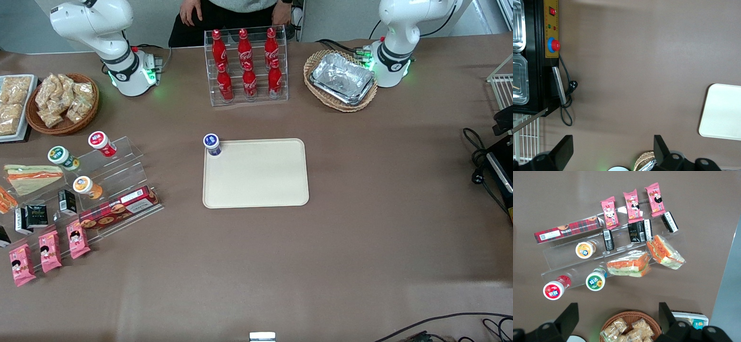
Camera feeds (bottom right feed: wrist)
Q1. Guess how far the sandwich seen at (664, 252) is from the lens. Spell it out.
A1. thirty-nine centimetres

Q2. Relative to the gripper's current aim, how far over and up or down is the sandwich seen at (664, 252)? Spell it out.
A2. eleven centimetres right, three centimetres up

